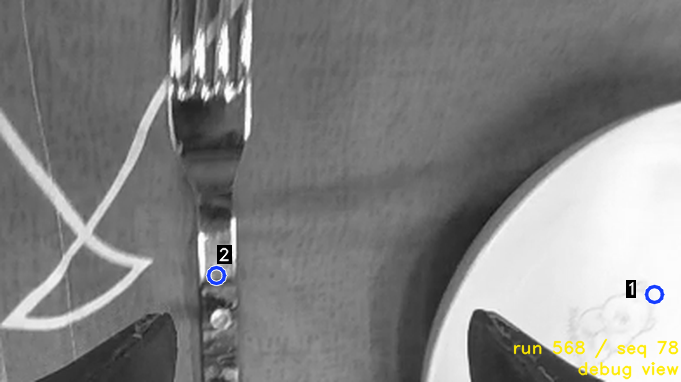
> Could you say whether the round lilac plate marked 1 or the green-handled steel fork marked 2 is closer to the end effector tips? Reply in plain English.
Closest is the green-handled steel fork.
